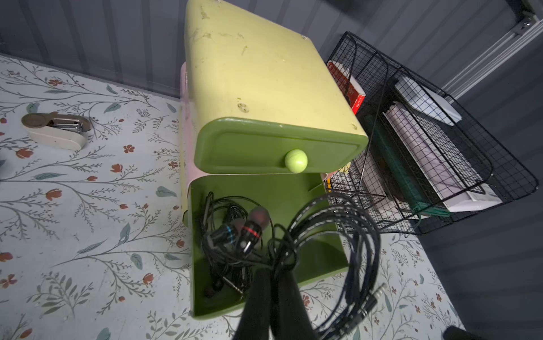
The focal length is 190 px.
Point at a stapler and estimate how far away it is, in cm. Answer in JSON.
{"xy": [55, 130], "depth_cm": 27.3}
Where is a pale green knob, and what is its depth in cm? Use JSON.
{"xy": [297, 157], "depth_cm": 19.6}
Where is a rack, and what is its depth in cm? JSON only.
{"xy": [432, 167], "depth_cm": 40.5}
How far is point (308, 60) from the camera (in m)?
0.26
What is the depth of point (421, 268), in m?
0.47
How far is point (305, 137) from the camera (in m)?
0.19
